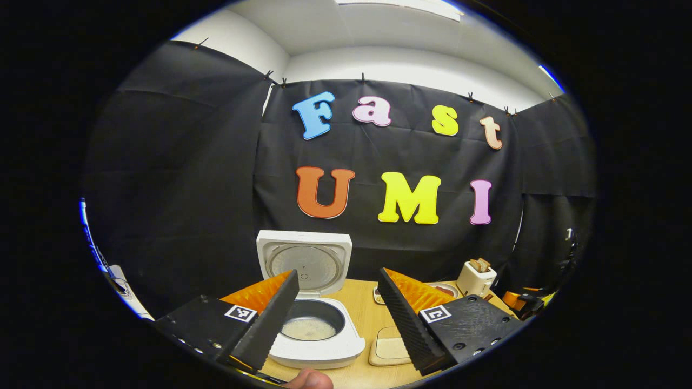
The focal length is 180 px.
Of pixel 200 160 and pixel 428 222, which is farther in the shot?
pixel 428 222

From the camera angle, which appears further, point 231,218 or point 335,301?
point 231,218

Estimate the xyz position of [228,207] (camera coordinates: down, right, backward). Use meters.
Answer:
(0.064, -0.575, -0.710)

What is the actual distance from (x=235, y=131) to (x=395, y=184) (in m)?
0.89

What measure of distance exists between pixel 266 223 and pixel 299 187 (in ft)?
1.02

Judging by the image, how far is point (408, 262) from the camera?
81.7 centimetres

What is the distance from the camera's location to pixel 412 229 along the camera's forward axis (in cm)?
82.7

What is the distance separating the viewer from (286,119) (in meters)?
0.90

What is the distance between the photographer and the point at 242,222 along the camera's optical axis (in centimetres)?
79.2

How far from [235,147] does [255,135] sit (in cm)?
16.8

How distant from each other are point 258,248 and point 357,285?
54.0 centimetres

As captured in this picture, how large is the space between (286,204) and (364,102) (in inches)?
30.82

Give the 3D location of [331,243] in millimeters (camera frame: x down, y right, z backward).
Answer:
(119, -31, -369)

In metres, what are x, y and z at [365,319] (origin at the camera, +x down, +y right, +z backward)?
(0.478, 0.069, -0.448)

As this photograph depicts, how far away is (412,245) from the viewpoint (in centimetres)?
82.0

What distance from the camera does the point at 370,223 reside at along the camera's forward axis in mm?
850

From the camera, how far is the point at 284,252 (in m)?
0.36

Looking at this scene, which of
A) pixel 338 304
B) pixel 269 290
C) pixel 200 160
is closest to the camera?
pixel 269 290

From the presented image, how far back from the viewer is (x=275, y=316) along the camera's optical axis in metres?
0.08

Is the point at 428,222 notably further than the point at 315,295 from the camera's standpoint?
Yes

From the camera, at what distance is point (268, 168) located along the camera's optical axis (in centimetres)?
88.1

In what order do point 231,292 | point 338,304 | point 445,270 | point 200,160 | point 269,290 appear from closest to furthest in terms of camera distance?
point 269,290 < point 338,304 < point 200,160 < point 231,292 < point 445,270

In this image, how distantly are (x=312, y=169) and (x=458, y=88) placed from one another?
3.846ft
